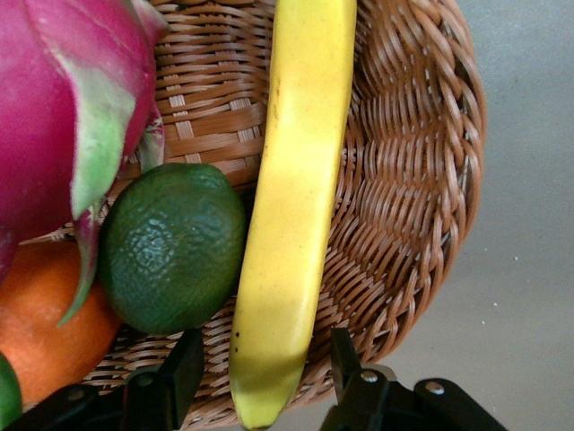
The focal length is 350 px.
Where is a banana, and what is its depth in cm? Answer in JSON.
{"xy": [314, 30], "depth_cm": 12.9}
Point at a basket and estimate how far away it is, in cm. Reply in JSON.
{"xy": [411, 170], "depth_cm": 15.4}
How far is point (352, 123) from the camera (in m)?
0.184
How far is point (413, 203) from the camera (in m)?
0.152
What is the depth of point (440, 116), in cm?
13.6
